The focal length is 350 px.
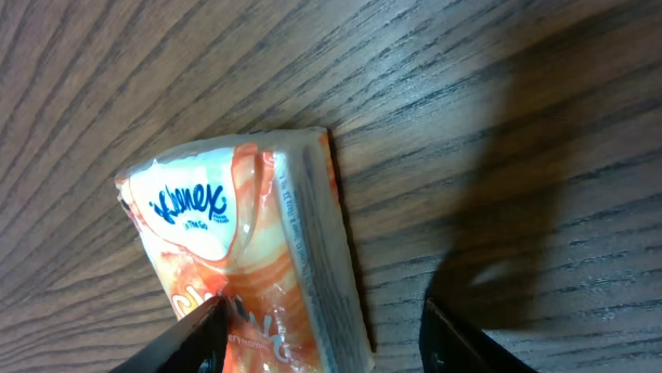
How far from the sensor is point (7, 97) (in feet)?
0.433

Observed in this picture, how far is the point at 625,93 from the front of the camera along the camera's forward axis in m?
0.066

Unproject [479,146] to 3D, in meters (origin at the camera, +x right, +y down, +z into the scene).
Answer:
(0.033, -0.009, 0.078)

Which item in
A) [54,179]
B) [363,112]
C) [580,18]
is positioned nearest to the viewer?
[580,18]

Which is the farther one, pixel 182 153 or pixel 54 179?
pixel 54 179

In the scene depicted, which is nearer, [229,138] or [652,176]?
[652,176]

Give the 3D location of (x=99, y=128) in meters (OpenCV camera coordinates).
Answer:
(-0.081, -0.020, 0.119)

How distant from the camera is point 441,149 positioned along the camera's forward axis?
8.1cm

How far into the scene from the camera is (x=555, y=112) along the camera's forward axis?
71mm

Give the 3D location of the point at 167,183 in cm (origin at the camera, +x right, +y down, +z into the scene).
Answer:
(-3.9, -0.1, 8.2)

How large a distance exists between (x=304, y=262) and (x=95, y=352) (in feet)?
0.542

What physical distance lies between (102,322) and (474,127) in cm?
18.2

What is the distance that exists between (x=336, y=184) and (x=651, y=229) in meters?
0.067

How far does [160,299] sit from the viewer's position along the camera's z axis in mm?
140

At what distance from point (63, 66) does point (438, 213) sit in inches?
5.08

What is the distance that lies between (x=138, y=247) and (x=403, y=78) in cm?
11.6

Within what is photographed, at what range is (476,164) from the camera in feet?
0.260

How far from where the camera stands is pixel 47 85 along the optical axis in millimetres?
122

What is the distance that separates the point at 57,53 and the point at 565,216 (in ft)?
0.510

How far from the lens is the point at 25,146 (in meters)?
0.139

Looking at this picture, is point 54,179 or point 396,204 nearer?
point 396,204

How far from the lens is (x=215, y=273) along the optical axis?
0.286 feet

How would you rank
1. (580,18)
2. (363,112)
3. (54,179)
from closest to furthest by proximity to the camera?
(580,18)
(363,112)
(54,179)
